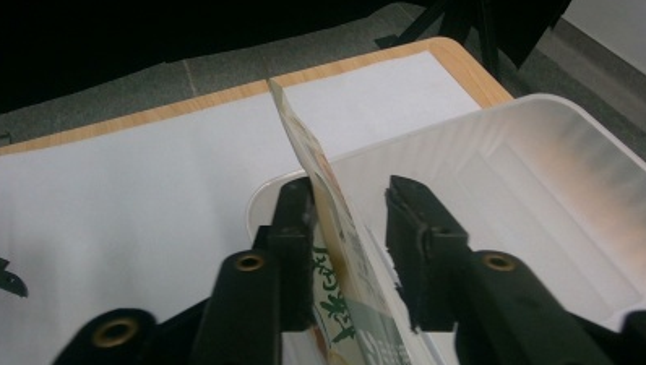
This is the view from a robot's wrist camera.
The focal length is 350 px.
point (590, 153) distance from viewpoint (meters) = 0.24
est. distance point (193, 47) to point (96, 258) (meters) = 1.08
deeper of point (23, 135) and point (539, 75) = point (539, 75)
